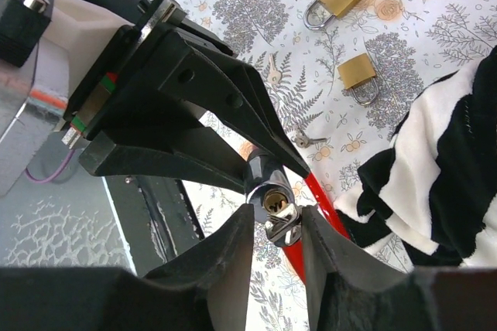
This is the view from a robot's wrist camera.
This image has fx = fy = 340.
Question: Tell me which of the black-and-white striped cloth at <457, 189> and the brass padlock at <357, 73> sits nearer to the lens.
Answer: It's the black-and-white striped cloth.

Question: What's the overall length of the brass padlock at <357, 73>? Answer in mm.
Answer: close to 56 mm

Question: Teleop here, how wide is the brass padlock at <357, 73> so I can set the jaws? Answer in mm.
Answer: Approximately 37 mm.

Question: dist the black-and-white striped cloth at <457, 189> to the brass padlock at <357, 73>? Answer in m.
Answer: Just about 0.180 m.

